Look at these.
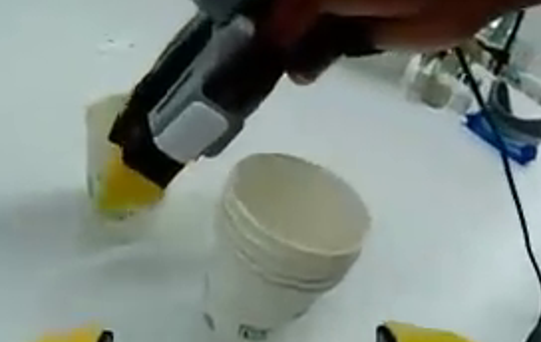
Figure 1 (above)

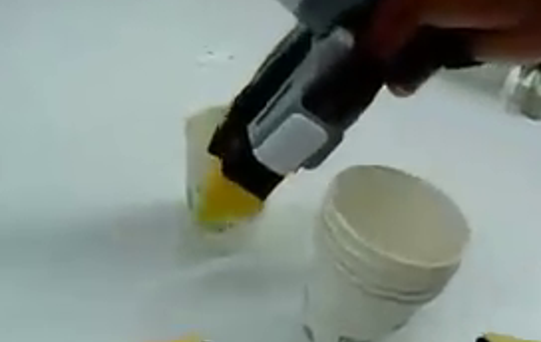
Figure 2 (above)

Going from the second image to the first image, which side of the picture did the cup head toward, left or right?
left
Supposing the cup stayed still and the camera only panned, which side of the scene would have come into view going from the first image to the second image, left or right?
left
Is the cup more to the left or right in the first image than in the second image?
left
